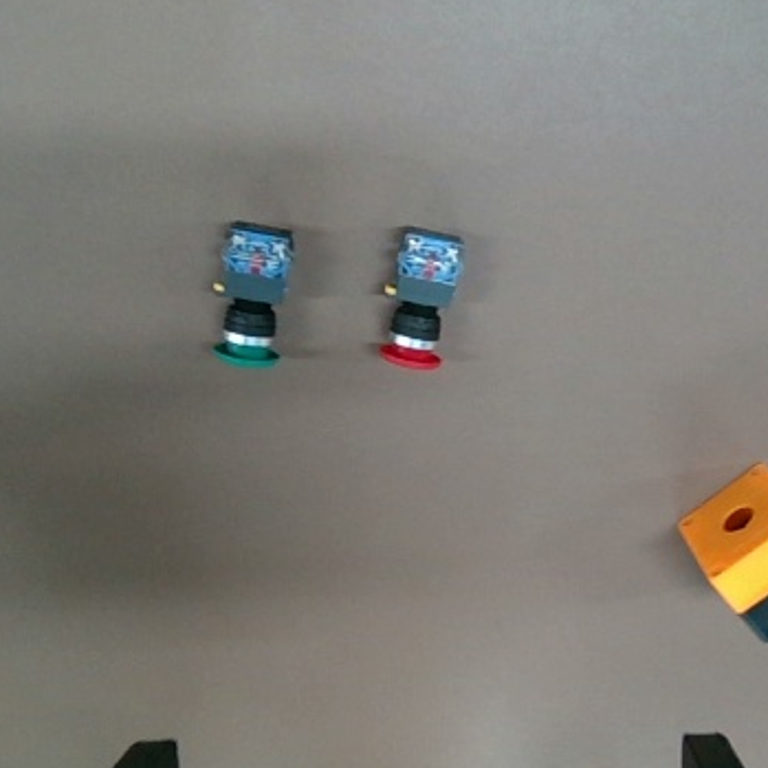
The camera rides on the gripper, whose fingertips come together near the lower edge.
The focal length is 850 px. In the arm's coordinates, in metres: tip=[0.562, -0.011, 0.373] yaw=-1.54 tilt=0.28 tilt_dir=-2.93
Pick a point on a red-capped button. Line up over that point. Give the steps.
Red-capped button: at (421, 295)
Spot straight below the gripper: (432, 309)
Offset right in the image ≈ -0.006 m
Offset up in the image ≈ 0.010 m
Image right, in the arm's axes = (cos(yaw), sin(yaw)) = (cos(-1.54), sin(-1.54)) = (0.031, -1.000)
Image up, in the arm's axes = (-sin(yaw), cos(yaw)) = (1.000, 0.031)
Move = offset right * image right + offset up * image up = -0.006 * (0.031, -1.000) + 0.010 * (1.000, 0.031) = (0.010, 0.006) m
New position = tip + move = (0.562, -0.011) + (0.010, 0.006) = (0.572, -0.005) m
Length of the move = sqrt(0.010^2 + 0.006^2) = 0.012 m
Lined up before moving (within 0.02 m)? 0.012 < 0.02, so yes
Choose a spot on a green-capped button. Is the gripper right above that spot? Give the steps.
Green-capped button: at (251, 289)
Spot straight below the gripper: (432, 309)
Offset right in the image ≈ -0.101 m
Offset up in the image ≈ 0.016 m
Image right, in the arm's axes = (cos(yaw), sin(yaw)) = (cos(-1.54), sin(-1.54)) = (0.031, -1.000)
Image up, in the arm's axes = (-sin(yaw), cos(yaw)) = (1.000, 0.031)
Move = offset right * image right + offset up * image up = -0.101 * (0.031, -1.000) + 0.016 * (1.000, 0.031) = (0.013, 0.101) m
New position = tip + move = (0.562, -0.011) + (0.013, 0.101) = (0.575, 0.090) m
Length of the move = sqrt(0.013^2 + 0.101^2) = 0.102 m
Lined up (within 0.02 m)? 0.102 >= 0.02, so no
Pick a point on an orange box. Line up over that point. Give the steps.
Orange box: at (762, 549)
Spot straight below the gripper: (432, 309)
Offset right in the image ≈ 0.194 m
Offset up in the image ≈ -0.139 m
Image right, in the arm's axes = (cos(yaw), sin(yaw)) = (cos(-1.54), sin(-1.54)) = (0.031, -1.000)
Image up, in the arm's axes = (-sin(yaw), cos(yaw)) = (1.000, 0.031)
Move = offset right * image right + offset up * image up = 0.194 * (0.031, -1.000) + (-0.139) * (1.000, 0.031) = (-0.133, -0.198) m
New position = tip + move = (0.562, -0.011) + (-0.133, -0.198) = (0.429, -0.209) m
Length of the move = sqrt((-0.133)^2 + (-0.198)^2) = 0.239 m
Lined up before moving (within 0.02 m)? 0.239 >= 0.02, so no
